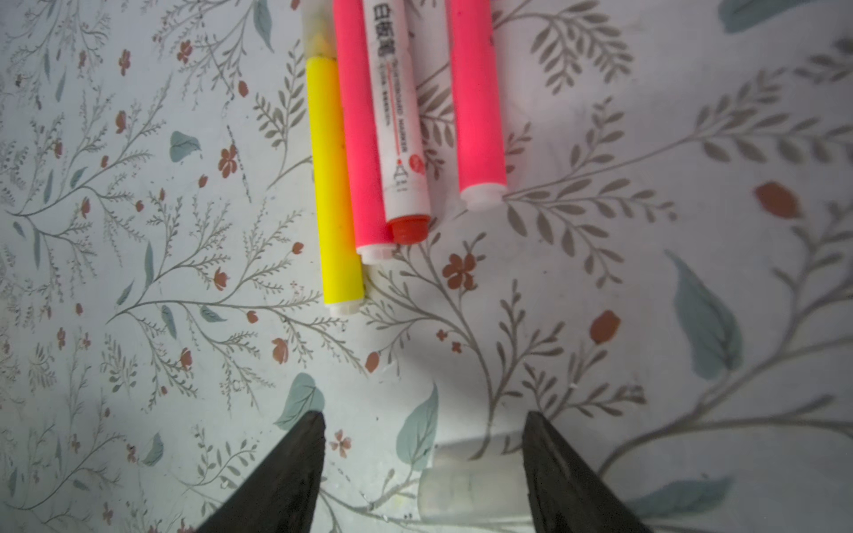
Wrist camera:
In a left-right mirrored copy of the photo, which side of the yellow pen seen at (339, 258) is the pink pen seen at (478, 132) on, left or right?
Left
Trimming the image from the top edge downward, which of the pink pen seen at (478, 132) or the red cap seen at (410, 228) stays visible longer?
The red cap
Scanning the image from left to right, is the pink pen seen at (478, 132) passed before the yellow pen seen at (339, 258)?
No
